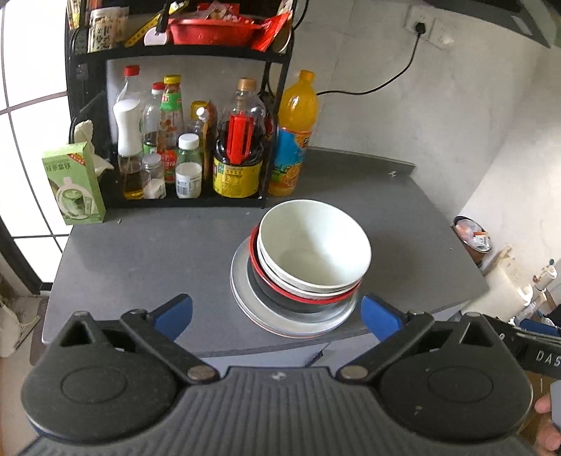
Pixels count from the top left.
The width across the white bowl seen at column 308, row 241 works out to 15.8cm.
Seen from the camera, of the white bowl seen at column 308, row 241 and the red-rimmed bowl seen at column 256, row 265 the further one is the white bowl.
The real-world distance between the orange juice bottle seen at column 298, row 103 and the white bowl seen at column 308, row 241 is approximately 26.9cm.
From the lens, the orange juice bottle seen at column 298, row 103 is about 46.4cm away.
